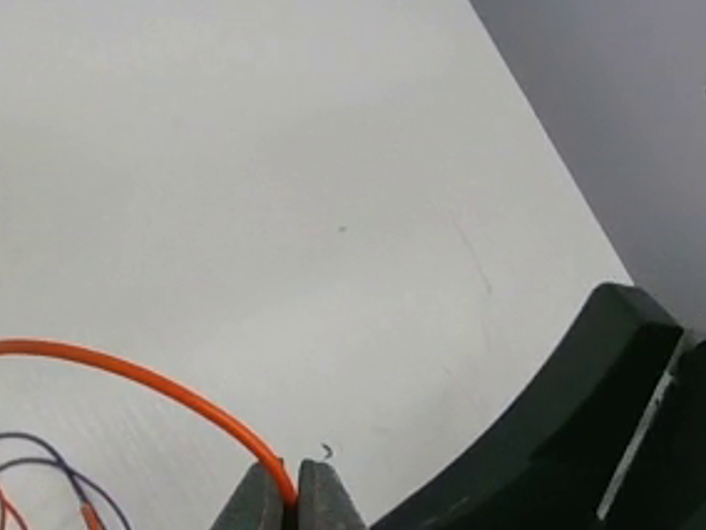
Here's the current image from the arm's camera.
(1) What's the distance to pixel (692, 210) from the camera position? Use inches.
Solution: 28.2 inches
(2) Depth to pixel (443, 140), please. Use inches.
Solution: 24.2 inches
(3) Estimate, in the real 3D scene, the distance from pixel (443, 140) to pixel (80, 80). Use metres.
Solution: 0.239 metres
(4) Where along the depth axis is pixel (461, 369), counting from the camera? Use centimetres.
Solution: 54.2 centimetres
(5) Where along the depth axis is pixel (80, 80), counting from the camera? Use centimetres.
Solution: 46.1 centimetres
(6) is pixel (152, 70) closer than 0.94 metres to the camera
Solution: yep
